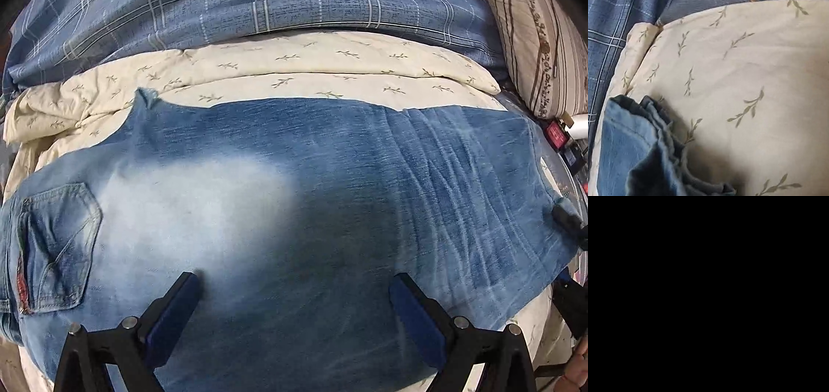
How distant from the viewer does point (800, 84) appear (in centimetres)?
10.0

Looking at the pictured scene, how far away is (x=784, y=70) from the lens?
0.363 ft

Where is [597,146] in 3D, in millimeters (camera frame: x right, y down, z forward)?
(-222, 90, 365)

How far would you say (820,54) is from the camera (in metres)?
0.096

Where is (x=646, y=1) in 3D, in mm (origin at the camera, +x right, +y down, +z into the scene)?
(-114, -198, 370)

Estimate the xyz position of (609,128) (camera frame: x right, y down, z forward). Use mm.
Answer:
(-86, 24, 164)

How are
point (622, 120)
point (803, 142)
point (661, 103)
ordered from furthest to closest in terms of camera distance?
1. point (661, 103)
2. point (622, 120)
3. point (803, 142)

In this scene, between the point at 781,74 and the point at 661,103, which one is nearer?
the point at 781,74

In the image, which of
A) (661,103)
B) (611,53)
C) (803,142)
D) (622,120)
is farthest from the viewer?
(611,53)

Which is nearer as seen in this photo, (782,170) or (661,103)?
(782,170)

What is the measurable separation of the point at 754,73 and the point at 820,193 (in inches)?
3.08

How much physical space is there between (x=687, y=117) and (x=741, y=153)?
0.061 m

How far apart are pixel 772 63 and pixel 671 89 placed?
0.105 metres

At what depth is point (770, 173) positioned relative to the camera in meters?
0.095

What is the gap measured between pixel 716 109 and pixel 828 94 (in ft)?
0.243

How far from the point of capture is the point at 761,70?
4.82 inches

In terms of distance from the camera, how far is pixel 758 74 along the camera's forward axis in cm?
12.4

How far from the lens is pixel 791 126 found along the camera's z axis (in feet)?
0.317

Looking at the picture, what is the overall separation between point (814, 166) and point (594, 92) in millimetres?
386

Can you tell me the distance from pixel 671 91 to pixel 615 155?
0.078 meters

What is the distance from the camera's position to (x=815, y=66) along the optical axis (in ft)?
0.317

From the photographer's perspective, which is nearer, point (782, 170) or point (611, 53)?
point (782, 170)

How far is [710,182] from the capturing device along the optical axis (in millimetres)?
120
